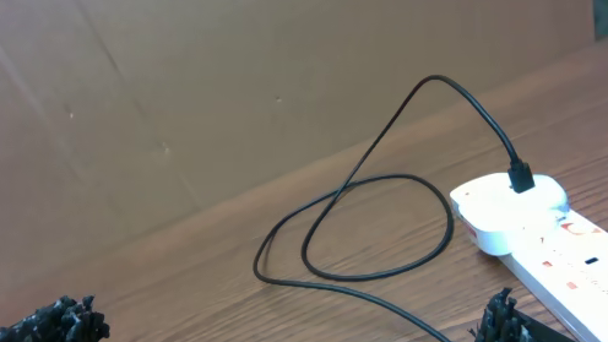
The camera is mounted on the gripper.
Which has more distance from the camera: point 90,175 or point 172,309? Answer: point 90,175
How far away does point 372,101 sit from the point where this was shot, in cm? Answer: 61.5
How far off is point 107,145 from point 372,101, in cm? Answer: 41.4
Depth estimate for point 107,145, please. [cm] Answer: 60.2
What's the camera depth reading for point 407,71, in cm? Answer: 60.3
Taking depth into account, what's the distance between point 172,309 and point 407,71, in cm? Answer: 46.0
